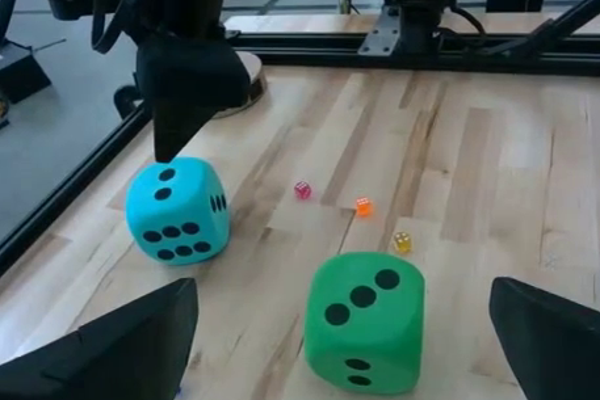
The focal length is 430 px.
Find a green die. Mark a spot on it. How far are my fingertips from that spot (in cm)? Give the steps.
Where the fingertips would meet: at (347, 293), depth ≈ 11.0 cm
Green die: at (366, 321), depth ≈ 27.4 cm
Ahead = object depth - fingertip depth = 27.4 - 11.0 = 16.4 cm
Right of the fingertips ≈ 2.8 cm
Down from the fingertips ≈ 4.7 cm
Straight-line distance = sqrt(ahead^2 + right^2 + down^2) = sqrt(16.4^2 + 2.8^2 + 4.7^2) = 17.3 cm
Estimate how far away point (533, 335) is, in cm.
8.9
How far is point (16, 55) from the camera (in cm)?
279.4
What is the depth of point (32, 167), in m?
2.33
